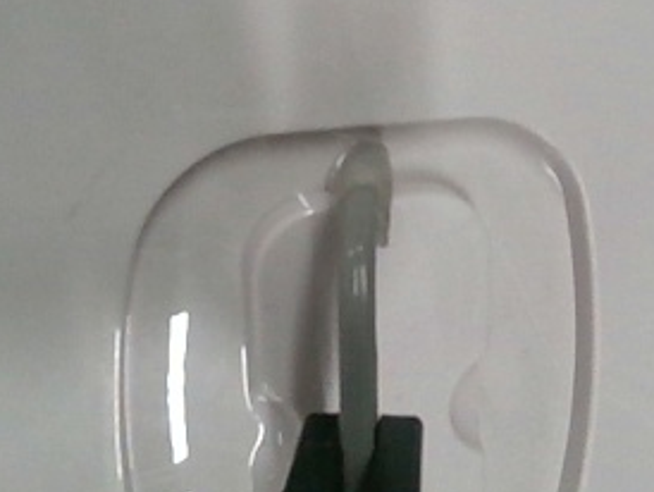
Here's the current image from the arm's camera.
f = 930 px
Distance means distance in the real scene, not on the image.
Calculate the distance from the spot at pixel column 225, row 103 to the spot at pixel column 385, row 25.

About 3.2cm

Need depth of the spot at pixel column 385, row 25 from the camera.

About 16.4cm

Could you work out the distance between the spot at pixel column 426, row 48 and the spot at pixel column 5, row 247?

About 8.1cm

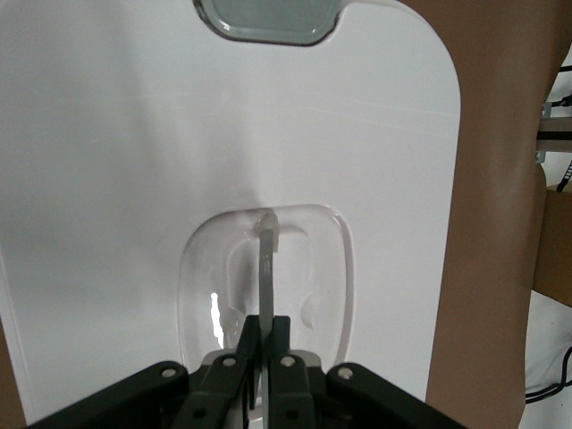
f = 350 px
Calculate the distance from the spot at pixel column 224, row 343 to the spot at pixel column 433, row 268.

About 14.4cm

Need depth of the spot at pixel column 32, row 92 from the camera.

About 13.7cm

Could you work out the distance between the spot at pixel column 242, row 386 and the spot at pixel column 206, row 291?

About 7.6cm

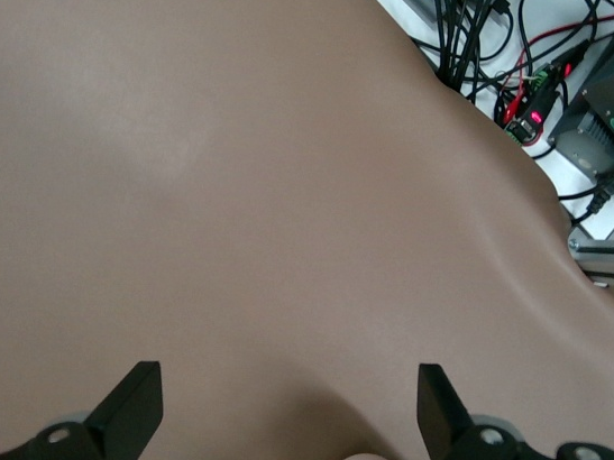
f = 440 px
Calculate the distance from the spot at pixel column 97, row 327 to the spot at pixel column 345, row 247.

About 27.0cm

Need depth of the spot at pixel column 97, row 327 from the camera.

About 44.4cm

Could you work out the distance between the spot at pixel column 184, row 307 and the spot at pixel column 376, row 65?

About 34.3cm

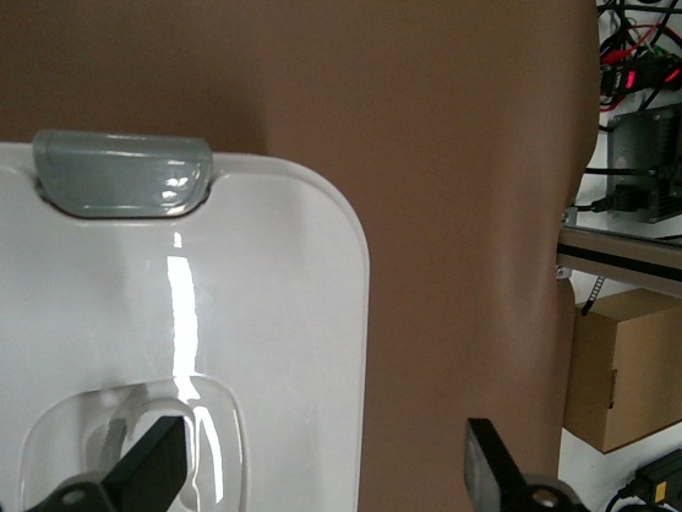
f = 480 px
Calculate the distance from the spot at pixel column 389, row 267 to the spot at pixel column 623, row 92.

About 32.8cm

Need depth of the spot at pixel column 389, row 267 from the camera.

About 43.9cm

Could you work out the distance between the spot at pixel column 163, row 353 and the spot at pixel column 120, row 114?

About 19.2cm

